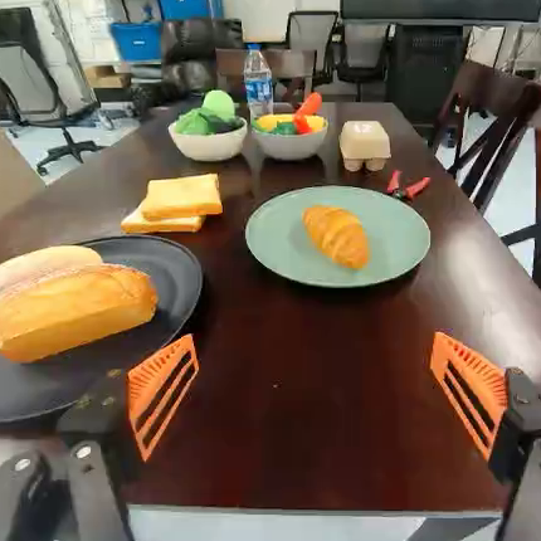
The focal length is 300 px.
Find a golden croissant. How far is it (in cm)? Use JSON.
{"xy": [336, 234], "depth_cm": 38.1}
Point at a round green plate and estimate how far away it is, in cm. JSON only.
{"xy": [269, 237], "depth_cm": 42.9}
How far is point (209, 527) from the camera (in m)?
0.75
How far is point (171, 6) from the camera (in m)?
2.74
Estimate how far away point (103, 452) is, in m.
0.10
